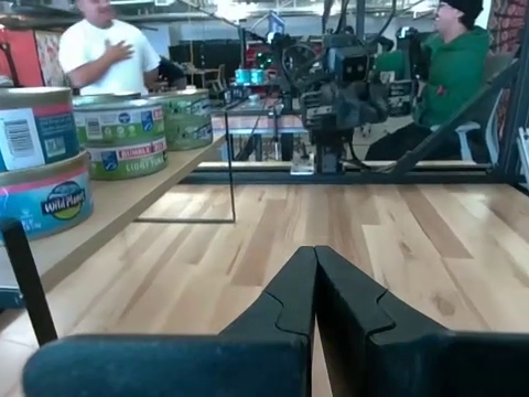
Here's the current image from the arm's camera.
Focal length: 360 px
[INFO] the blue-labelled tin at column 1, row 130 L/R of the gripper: Left
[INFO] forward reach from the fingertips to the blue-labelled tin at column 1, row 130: 4 inches
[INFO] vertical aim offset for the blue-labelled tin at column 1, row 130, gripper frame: 1 inch up
